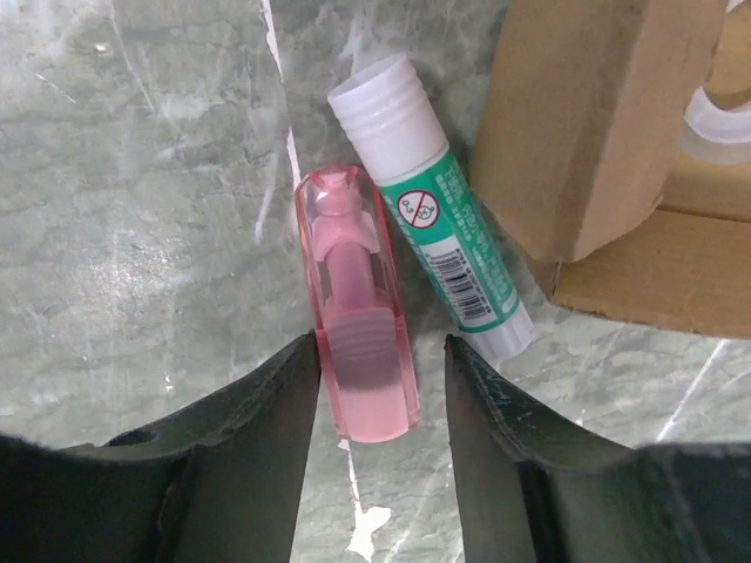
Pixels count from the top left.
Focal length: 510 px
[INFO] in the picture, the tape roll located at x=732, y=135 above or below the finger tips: above
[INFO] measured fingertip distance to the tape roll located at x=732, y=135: 4.2 in
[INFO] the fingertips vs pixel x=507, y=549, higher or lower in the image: higher
